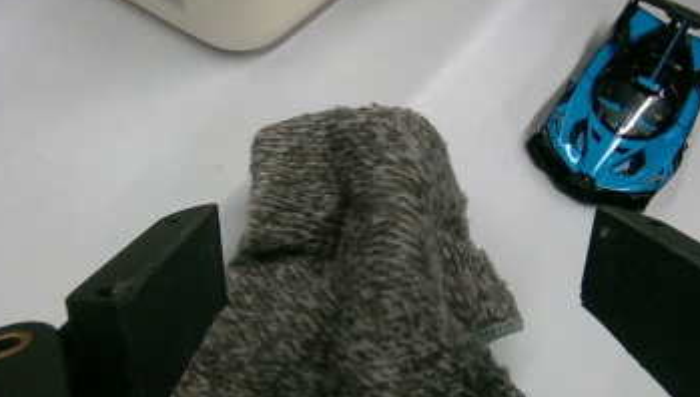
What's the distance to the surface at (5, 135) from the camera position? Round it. Its depth is about 9 in.
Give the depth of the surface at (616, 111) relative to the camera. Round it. 9 in or so.
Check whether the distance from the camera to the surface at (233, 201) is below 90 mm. No.
